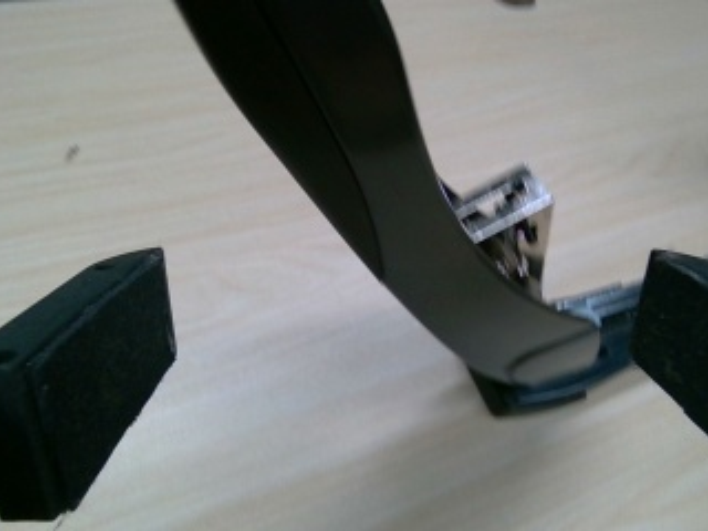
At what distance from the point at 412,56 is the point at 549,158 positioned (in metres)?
0.157

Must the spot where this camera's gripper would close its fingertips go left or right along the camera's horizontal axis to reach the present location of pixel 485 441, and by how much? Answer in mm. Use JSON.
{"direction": "right", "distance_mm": 49}

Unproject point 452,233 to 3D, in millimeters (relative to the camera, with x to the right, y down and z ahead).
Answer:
(20, -6, 95)

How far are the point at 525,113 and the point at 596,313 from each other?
0.719ft

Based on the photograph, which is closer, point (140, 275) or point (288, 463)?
point (140, 275)

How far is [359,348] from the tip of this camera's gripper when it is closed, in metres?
0.143

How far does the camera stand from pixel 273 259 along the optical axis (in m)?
0.281

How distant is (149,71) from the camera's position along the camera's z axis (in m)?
0.379

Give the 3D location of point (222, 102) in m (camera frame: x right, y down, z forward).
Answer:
(-0.099, -0.122, 0.364)

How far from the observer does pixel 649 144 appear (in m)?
0.373

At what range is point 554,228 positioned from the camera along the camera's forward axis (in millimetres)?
311

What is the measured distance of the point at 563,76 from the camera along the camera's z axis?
42.4 cm

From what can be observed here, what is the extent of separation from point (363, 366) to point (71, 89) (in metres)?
0.302

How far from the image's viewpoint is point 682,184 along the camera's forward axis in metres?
0.347

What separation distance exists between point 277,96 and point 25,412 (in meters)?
0.050

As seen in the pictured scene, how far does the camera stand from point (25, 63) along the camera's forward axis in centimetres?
37.5

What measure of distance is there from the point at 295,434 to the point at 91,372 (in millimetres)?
165

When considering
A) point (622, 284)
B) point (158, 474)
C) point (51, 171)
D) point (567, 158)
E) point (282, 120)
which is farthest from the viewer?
point (567, 158)

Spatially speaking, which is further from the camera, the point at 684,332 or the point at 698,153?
the point at 698,153

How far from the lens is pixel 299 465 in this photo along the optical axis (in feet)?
0.704

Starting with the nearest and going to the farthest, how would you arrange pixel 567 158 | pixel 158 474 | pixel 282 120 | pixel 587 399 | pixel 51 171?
pixel 282 120
pixel 158 474
pixel 587 399
pixel 51 171
pixel 567 158

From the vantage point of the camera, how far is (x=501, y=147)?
357 mm

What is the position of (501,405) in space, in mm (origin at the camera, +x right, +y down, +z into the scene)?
(71, 68, 229)

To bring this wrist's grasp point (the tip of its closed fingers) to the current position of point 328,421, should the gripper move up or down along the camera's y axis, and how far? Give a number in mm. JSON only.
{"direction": "down", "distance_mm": 66}

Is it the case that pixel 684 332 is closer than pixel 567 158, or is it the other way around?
pixel 684 332

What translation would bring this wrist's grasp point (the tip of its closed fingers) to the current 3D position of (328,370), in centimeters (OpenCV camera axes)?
(-2.6, 4.5, 12.9)

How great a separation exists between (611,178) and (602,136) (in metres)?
0.050
